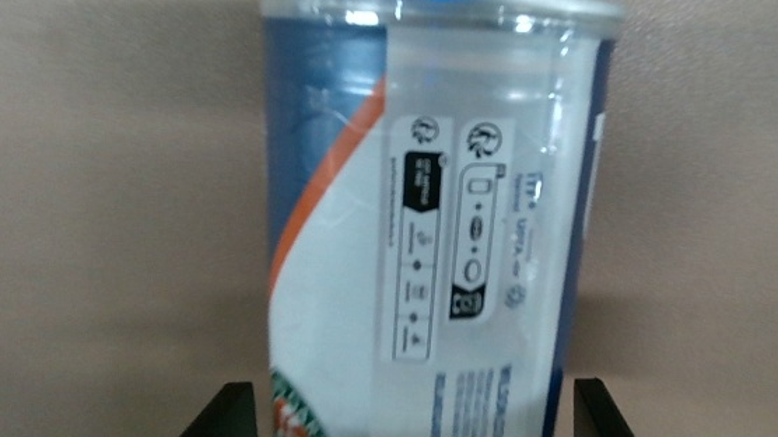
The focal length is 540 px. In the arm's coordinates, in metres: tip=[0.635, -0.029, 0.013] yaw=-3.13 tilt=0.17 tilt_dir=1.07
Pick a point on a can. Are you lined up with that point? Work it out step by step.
Can: at (437, 107)
Going straight down, the gripper lands at: (421, 361)
Offset right in the image: about 0.013 m
Offset up in the image: about 0.090 m
Image right, in the arm's axes = (cos(yaw), sin(yaw)) = (cos(-3.13), sin(-3.13)) = (-1.000, -0.012)
Image up, in the arm's axes = (-sin(yaw), cos(yaw)) = (0.012, -1.000)
Move = offset right * image right + offset up * image up = 0.013 * (-1.000, -0.012) + 0.090 * (0.012, -1.000) = (-0.012, -0.090) m
Target = tip + move = (0.635, -0.029) + (-0.012, -0.090) = (0.623, -0.119) m
Distance to move = sqrt((-0.012)^2 + (-0.090)^2) = 0.091 m
Lined up (within 0.02 m)? 0.091 >= 0.02, so no
